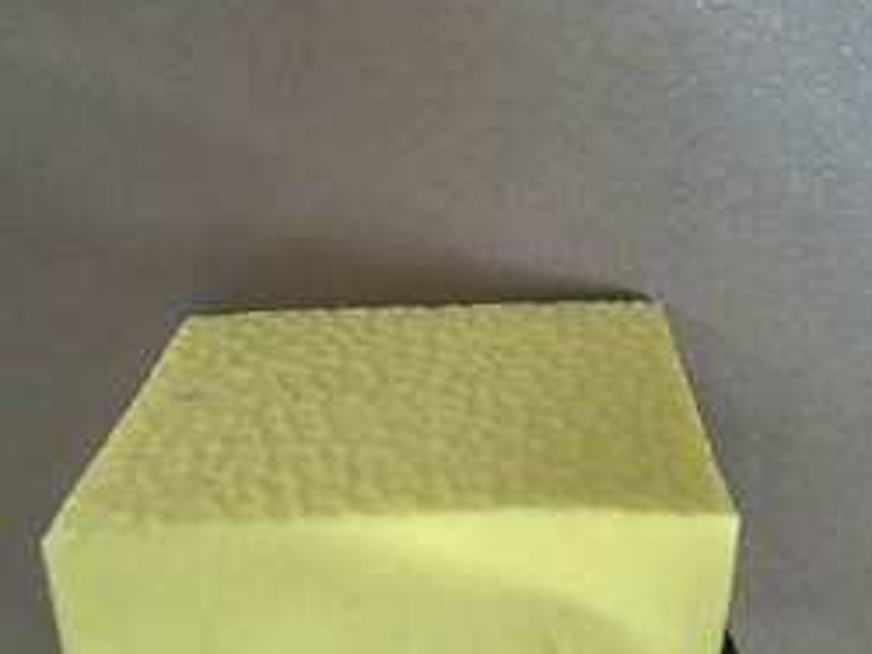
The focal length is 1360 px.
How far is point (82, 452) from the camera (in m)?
0.18
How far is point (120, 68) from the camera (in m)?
0.17
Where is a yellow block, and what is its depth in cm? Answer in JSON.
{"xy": [397, 561], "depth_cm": 11.7}
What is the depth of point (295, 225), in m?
0.17
